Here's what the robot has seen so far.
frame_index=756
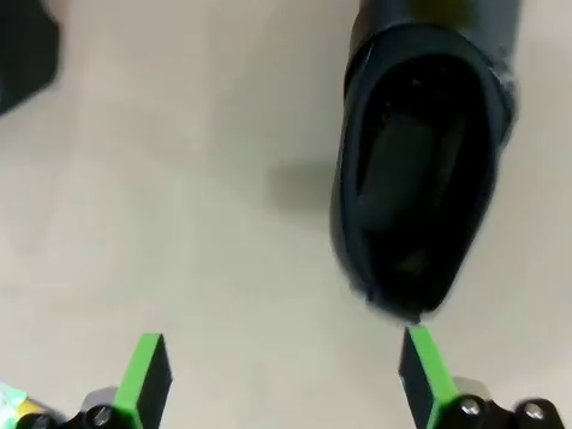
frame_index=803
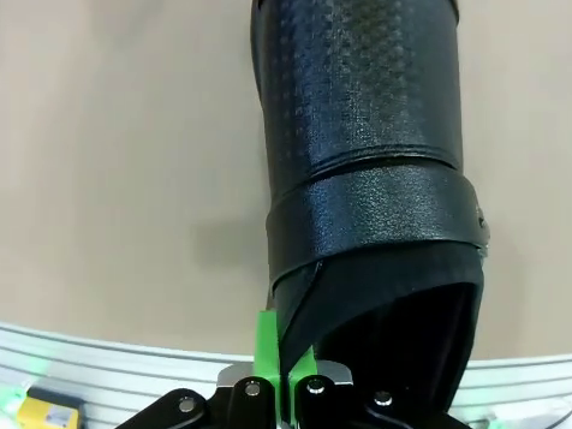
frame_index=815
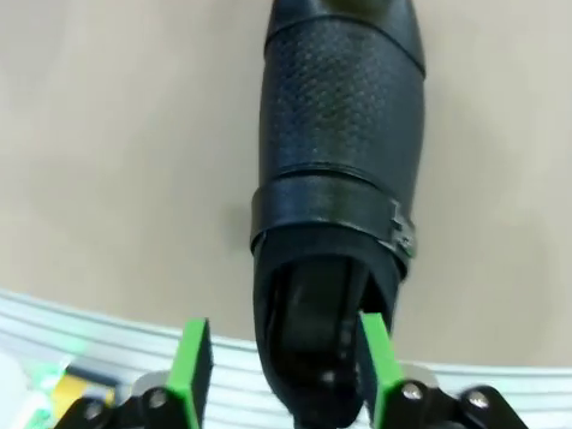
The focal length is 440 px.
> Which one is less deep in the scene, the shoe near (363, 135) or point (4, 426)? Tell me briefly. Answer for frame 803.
Going with the shoe near (363, 135).
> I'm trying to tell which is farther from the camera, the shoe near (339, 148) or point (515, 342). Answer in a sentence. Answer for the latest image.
Point (515, 342) is deeper.
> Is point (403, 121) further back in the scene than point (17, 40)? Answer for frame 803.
No
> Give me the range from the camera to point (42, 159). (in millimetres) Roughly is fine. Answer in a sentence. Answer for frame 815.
The camera is 272 millimetres from point (42, 159).
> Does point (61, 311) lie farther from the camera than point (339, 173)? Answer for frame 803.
Yes
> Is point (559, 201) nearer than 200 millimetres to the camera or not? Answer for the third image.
No
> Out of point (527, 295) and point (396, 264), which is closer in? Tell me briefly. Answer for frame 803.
point (396, 264)
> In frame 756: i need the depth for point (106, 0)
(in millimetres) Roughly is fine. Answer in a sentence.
That's 251 millimetres.
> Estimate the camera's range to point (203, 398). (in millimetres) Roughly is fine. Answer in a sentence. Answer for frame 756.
It's 356 millimetres away.
